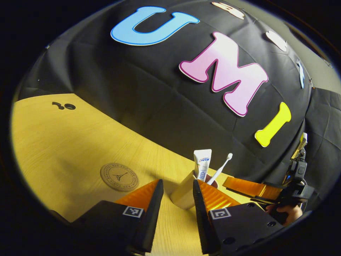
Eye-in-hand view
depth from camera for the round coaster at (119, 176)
Roughly 216 millimetres
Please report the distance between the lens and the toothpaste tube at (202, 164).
Roughly 224 millimetres
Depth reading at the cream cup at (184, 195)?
Roughly 205 millimetres
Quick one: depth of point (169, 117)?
Roughly 443 millimetres
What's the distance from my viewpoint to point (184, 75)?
Roughly 361 millimetres
